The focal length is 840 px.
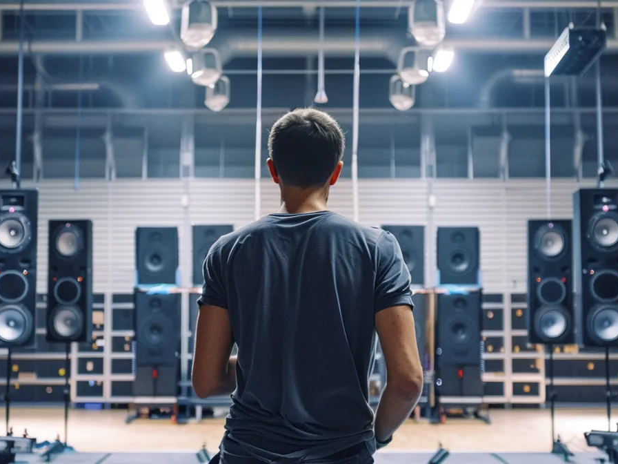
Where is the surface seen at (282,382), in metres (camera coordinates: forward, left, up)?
(1.26, 0.04, -0.23)

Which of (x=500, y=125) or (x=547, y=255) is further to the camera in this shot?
(x=500, y=125)

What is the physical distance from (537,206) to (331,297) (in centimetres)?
883

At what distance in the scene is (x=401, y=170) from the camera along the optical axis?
32.3 ft

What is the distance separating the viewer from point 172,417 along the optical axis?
802cm

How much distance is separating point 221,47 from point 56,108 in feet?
8.72

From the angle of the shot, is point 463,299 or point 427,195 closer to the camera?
point 463,299

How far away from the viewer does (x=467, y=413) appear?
8388 millimetres

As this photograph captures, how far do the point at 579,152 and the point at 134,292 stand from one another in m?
5.51

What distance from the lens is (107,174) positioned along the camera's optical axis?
980 centimetres

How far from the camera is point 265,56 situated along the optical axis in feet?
31.8

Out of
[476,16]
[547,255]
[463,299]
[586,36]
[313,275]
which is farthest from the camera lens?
[476,16]

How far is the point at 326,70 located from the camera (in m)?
9.77

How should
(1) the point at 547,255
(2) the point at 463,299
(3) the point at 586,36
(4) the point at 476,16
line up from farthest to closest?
(4) the point at 476,16
(2) the point at 463,299
(1) the point at 547,255
(3) the point at 586,36

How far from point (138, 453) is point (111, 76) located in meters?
6.03

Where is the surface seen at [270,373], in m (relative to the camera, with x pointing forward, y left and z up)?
(1.27, 0.06, -0.21)

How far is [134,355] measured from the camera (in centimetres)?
769

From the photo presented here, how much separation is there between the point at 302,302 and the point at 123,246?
8.61 meters

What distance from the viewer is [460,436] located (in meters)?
7.04

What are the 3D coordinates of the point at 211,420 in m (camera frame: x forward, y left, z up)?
(8.07, 0.94, -1.81)

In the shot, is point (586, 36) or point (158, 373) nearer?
point (586, 36)

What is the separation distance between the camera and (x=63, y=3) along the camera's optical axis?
768cm

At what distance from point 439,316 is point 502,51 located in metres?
2.86
